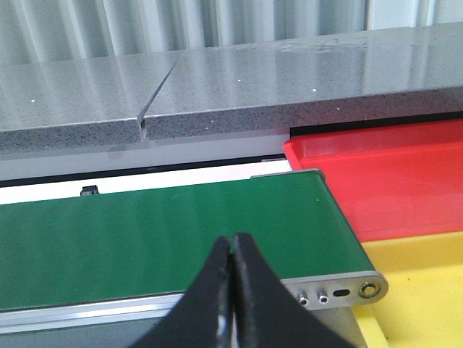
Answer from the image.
Does forward motion of 30 cm put the gripper's fingertips on the near side of the point level with the yellow tray at (420, 312)? Write 1 for yes and 0 for no.
Answer:
0
In this photo, which way must the yellow tray at (420, 312) travel vertically to reach the red tray at (394, 177): up or down?
Answer:
Up.
left or right: which way should the yellow tray at (420, 312) move to be centred horizontally in the shot?
Answer:
Left.
